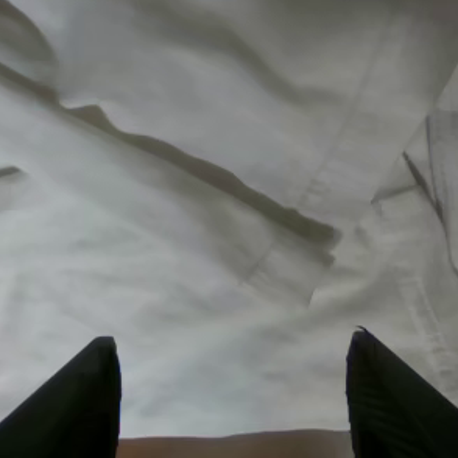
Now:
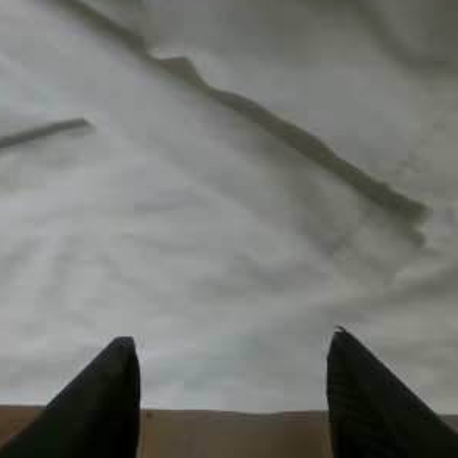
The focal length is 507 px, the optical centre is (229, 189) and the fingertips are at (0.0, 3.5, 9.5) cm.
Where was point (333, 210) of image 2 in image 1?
[246, 237]
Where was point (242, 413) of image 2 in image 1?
[198, 438]
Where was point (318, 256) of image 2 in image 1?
[237, 281]
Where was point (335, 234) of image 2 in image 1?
[250, 260]
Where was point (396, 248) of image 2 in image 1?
[308, 270]
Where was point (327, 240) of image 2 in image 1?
[244, 266]
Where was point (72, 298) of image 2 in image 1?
[28, 333]
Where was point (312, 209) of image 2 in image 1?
[226, 237]
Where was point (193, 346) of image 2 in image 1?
[145, 374]
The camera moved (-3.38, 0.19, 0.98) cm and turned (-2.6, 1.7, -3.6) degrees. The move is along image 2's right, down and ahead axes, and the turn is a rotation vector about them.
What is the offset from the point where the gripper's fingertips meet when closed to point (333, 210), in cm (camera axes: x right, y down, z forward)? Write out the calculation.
In image 1: (246, 237)
Lens distortion: small
Corrected for the turn = (246, 237) rotated by (2.6, -1.7, 3.6) degrees = (229, 214)
Parallax in x = 229 - 333 = -104 px
Pixels from centre = 229 - 229 = 0 px
Depth = (focal length * move right - pixels from centre * move ahead) / parallax = (507 * (-3.38) - 0 * 0.98) / (-104) = (-1713.66 - 0) / (-104) = -1713.66 / (-104) = 16.5 cm
Right of the camera = (x - centre x) * depth / focal length = (333 - 229) * 16.5 / 507 = 3.4 cm
Down from the camera = (y - centre y) * depth / focal length = (210 - 189) * 16.5 / 507 = 0.7 cm
From the fingertips = (right, down, depth) - fingertips = (3.4, 0.7, 16.5) - (0.0, 3.5, 9.5) = (3.4, -2.8, 7.0) cm
Would closing now pinch that exact spot? no
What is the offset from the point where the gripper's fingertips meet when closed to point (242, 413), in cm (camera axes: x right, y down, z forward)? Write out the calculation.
In image 1: (198, 438)
Lens distortion: small
Corrected for the turn = (198, 438) rotated by (2.6, -1.7, 3.6) degrees = (169, 408)
Parallax in x = 169 - 242 = -73 px
Pixels from centre = 169 - 229 = -60 px
Depth = (focal length * move right - pixels from centre * move ahead) / parallax = (507 * (-3.38) - (-60) * 0.98) / (-73) = (-1713.66 - (-58.8)) / (-73) = -1654.86 / (-73) = 22.7 cm
Right of the camera = (x - centre x) * depth / focal length = (242 - 229) * 22.7 / 507 = 0.6 cm
Down from the camera = (y - centre y) * depth / focal length = (413 - 189) * 22.7 / 507 = 10.0 cm
From the fingertips = (right, down, depth) - fingertips = (0.6, 10.0, 22.7) - (0.0, 3.5, 9.5) = (0.6, 6.5, 13.2) cm
Would closing now pinch that exact spot? no
